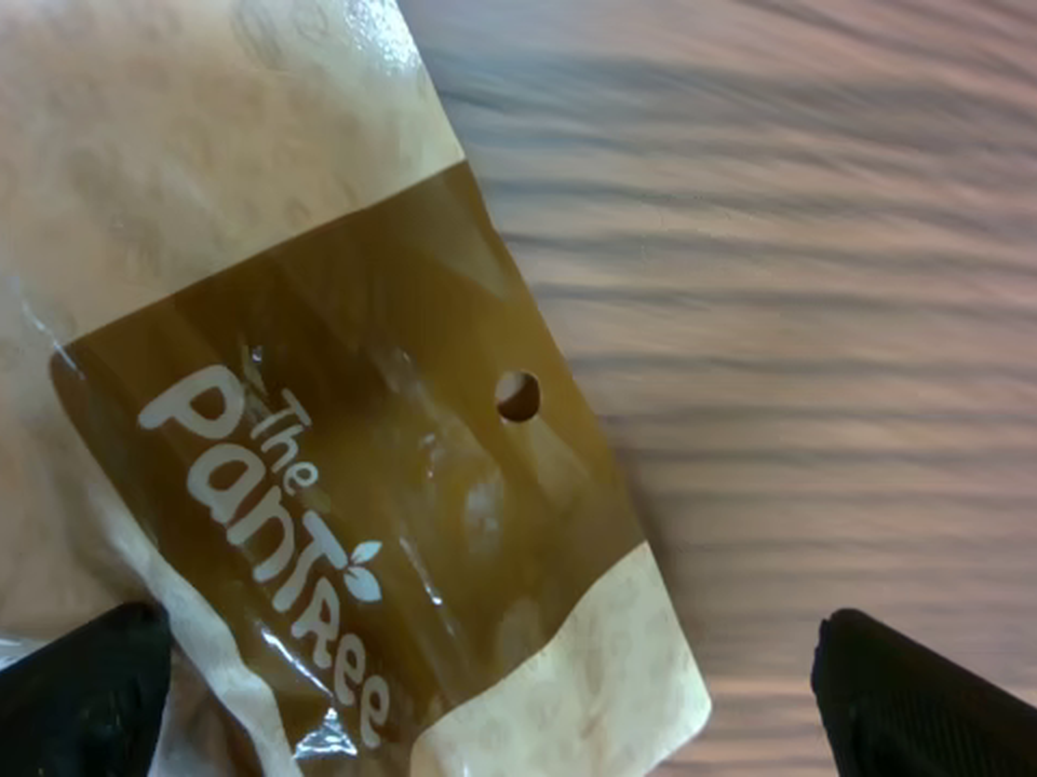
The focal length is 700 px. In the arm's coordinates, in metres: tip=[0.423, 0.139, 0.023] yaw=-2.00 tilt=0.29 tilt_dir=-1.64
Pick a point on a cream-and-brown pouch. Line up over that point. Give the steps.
Cream-and-brown pouch: pixel (173, 290)
Where the gripper would land: (465, 566)
Error right in the picture ≈ -0.039 m
Error up in the picture ≈ 0.046 m
Picture right, in the arm's axes = (cos(yaw), sin(yaw)) = (cos(-2.00), sin(-2.00)) = (-0.416, -0.909)
Picture up, in the arm's axes = (-sin(yaw), cos(yaw)) = (0.909, -0.416)
Move = error right * picture right + error up * picture up = -0.039 * (-0.416, -0.909) + 0.046 * (0.909, -0.416) = (0.058, 0.016) m
Goal = tip + move = (0.423, 0.139) + (0.058, 0.016) = (0.481, 0.155) m
Distance to move = sqrt(0.058^2 + 0.016^2) = 0.060 m
Lined up before the move (within 0.02 m)? 0.060 >= 0.02, so no
